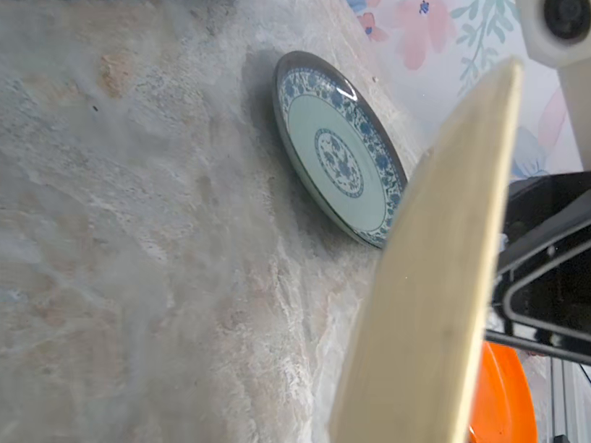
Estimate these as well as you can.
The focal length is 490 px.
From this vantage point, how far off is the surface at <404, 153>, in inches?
18.5

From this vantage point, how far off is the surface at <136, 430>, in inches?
6.7

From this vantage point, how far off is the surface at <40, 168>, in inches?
7.5

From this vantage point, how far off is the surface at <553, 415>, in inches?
18.7

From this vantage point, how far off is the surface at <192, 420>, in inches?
7.3

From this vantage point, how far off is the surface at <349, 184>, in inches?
13.9

